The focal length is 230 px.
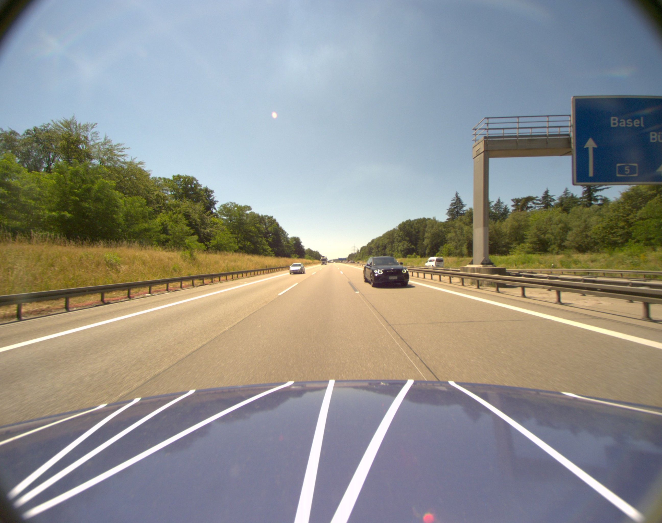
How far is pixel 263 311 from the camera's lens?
8142mm

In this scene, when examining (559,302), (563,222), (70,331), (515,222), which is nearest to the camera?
(70,331)

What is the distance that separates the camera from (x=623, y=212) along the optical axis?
1242 inches

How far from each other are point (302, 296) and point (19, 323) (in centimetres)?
923

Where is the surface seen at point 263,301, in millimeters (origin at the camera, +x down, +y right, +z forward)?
(1622, -2964, 10004)

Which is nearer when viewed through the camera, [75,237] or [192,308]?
[192,308]

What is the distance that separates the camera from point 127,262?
1491cm

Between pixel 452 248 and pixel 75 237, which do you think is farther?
pixel 452 248

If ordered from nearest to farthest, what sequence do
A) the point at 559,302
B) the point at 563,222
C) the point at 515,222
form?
the point at 559,302
the point at 563,222
the point at 515,222

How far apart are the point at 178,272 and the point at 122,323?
1231 cm

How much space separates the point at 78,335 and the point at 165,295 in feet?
25.5

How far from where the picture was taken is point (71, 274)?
11.4 metres

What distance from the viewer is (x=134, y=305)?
410 inches

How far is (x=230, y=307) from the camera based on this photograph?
9.05 metres

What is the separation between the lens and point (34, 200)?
19.9 meters

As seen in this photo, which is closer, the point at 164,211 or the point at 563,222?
the point at 164,211

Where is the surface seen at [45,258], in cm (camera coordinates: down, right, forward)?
(-27, -1413, 1146)

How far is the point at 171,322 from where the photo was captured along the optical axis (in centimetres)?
696

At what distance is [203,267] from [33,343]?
1901 cm

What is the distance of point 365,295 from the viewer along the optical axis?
1074 centimetres

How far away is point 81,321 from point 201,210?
48.6 metres

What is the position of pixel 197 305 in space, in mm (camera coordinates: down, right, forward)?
(1734, -5614, 9708)

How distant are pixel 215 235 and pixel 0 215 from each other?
120 ft
